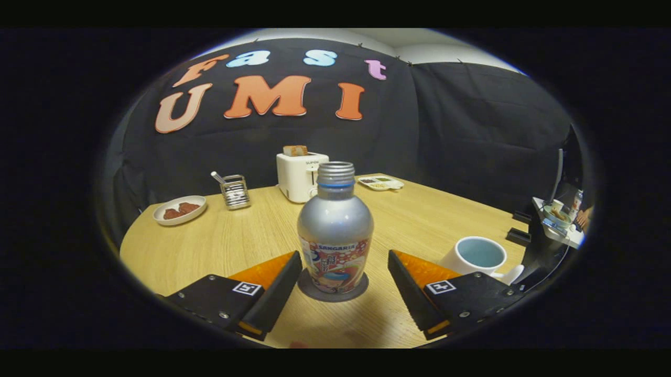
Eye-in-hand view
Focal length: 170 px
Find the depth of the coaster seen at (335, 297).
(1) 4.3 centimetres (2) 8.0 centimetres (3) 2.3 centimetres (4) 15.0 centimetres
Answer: 4
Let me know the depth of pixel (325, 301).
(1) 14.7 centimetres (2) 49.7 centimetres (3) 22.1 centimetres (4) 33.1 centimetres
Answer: 1
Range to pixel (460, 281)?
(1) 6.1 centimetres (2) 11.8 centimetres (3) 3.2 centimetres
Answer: 1
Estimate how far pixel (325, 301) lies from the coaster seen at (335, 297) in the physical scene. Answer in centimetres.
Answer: 1.3 centimetres
